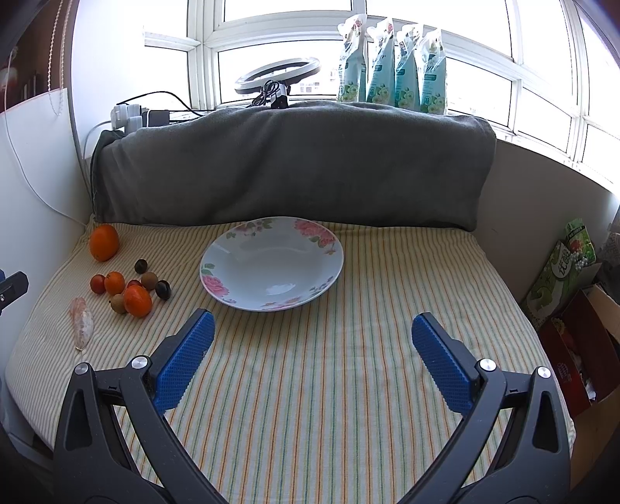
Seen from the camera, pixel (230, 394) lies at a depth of 179 mm.
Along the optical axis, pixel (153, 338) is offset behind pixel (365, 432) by 68 mm.
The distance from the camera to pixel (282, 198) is 363 mm.
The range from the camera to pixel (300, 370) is 203 mm.
